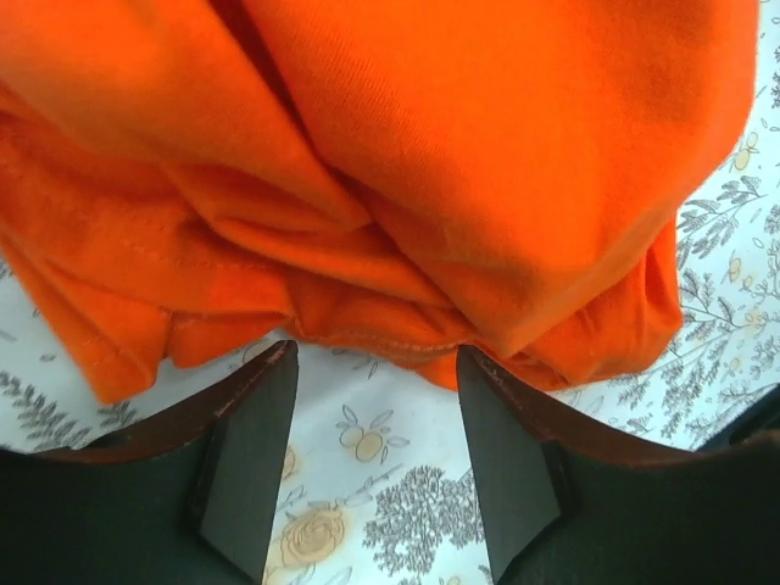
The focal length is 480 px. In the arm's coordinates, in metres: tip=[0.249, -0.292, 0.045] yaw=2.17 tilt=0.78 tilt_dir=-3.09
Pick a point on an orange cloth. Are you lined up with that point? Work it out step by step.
Orange cloth: pixel (399, 179)
Going straight down, the gripper lands at: (375, 354)
Error right in the picture ≈ -0.020 m (as if seen from straight overhead; perspective puts the point's pixel right of the landing spot)
Error up in the picture ≈ 0.052 m
Picture right, in the arm's axes = (cos(yaw), sin(yaw)) = (cos(2.17), sin(2.17)) = (-0.564, 0.826)
Picture up, in the arm's axes = (-sin(yaw), cos(yaw)) = (-0.826, -0.564)
Move = error right × picture right + error up × picture up = -0.020 × (-0.564, 0.826) + 0.052 × (-0.826, -0.564) = (-0.032, -0.046) m
Goal = tip + move = (0.249, -0.292) + (-0.032, -0.046) = (0.217, -0.338) m
Length of the move = √((-0.032)² + (-0.046)²) = 0.056 m
Lined up (within 0.02 m)? 0.056 ≥ 0.02, so no
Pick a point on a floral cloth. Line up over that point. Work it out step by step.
Floral cloth: pixel (378, 508)
Going straight down, the gripper lands at: (375, 354)
Error right in the picture ≈ 0.015 m
Error up in the picture ≈ -0.082 m
Picture right, in the arm's axes = (cos(yaw), sin(yaw)) = (cos(2.17), sin(2.17)) = (-0.564, 0.826)
Picture up, in the arm's axes = (-sin(yaw), cos(yaw)) = (-0.826, -0.564)
Move = error right × picture right + error up × picture up = 0.015 × (-0.564, 0.826) + (-0.082) × (-0.826, -0.564) = (0.059, 0.059) m
Goal = tip + move = (0.249, -0.292) + (0.059, 0.059) = (0.308, -0.233) m
Length of the move = √(0.059² + 0.059²) = 0.083 m
Lined up to begin with (within 0.02 m)? 0.083 ≥ 0.02, so no
